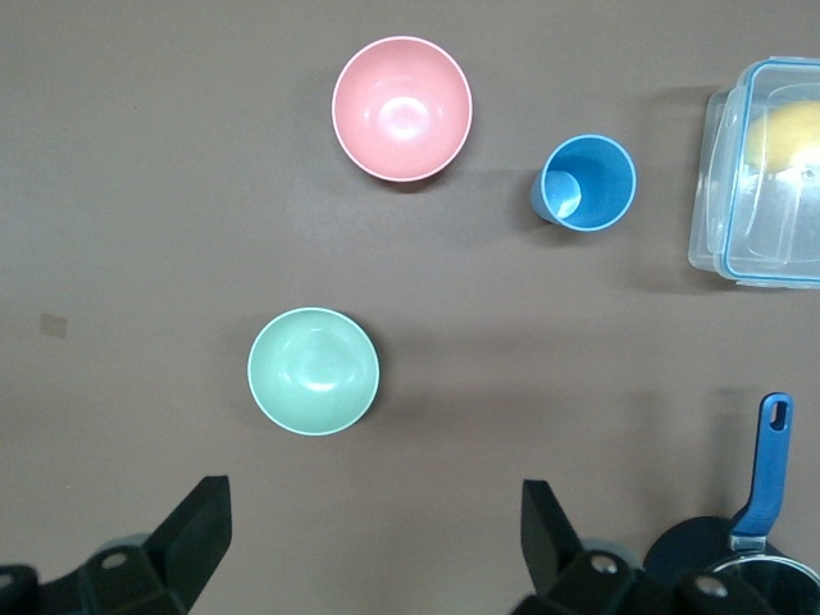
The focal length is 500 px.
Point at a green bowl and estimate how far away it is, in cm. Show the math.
Position in the image: (311, 361)
Edges: (247, 371), (378, 371)
Size in pixels = 378 - 247 = 131 px
True size: about 13.9 cm
Depth = focal length * true size / size in pixels = 500 * 13.9 / 131 = 53.1 cm
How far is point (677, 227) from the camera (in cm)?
54.1
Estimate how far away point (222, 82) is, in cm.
52.5
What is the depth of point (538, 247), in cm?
54.5
